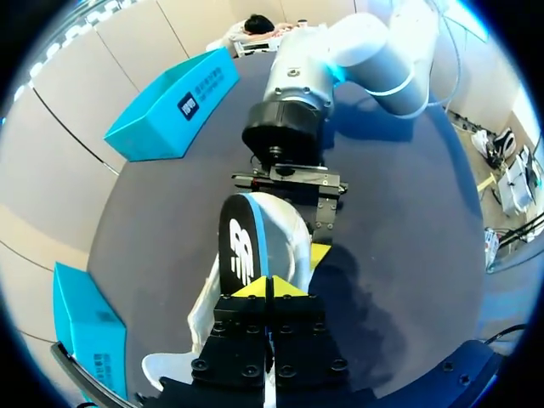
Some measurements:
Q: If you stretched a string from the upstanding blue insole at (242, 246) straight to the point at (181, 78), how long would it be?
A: ~40.2 cm
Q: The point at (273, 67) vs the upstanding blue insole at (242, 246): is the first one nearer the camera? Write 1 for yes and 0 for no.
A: 0
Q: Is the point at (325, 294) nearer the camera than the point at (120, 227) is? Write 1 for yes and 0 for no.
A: 1
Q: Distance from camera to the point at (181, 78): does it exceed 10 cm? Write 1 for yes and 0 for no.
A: 1
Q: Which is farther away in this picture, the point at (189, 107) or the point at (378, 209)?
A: the point at (189, 107)
